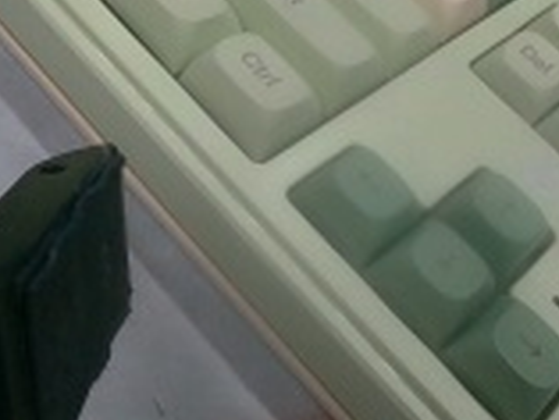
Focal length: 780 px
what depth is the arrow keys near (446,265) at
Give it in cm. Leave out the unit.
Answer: 13.1
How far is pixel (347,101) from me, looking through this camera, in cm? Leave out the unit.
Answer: 15.1
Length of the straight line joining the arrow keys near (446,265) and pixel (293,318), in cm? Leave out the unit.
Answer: 2.8
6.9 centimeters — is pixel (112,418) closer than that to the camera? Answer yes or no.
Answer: No.
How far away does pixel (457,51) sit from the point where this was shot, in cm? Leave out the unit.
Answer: 16.8
